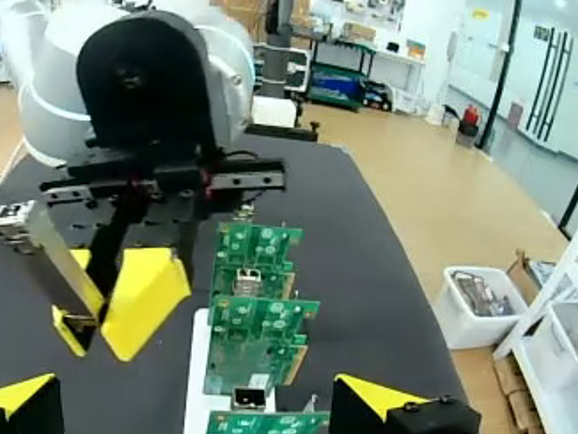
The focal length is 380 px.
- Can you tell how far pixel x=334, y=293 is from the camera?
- Approximately 0.45 m.
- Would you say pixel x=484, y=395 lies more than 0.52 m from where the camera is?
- Yes
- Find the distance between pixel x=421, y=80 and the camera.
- Somewhere near 4.30 m.
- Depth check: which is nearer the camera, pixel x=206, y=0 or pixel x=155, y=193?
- Pixel x=155, y=193 is nearer.
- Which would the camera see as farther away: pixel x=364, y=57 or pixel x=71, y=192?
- Probably pixel x=364, y=57.
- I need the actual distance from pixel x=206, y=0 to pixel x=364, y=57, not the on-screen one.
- Approximately 1.87 m.
